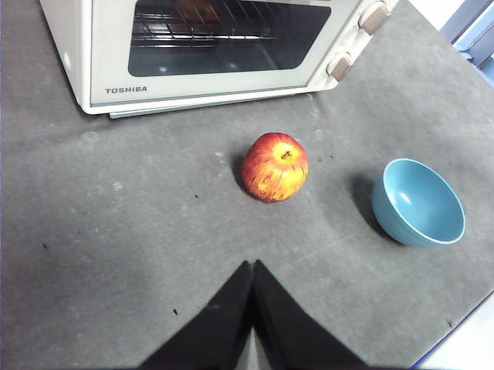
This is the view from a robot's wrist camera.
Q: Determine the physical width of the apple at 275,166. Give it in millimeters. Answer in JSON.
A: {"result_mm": 77}
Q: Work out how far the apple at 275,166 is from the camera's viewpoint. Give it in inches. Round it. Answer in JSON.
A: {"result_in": 15}
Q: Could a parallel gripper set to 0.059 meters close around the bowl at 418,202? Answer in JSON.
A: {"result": false}
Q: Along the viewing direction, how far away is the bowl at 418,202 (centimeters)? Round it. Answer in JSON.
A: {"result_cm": 49}
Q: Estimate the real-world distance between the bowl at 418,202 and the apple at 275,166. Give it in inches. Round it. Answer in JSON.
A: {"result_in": 10}
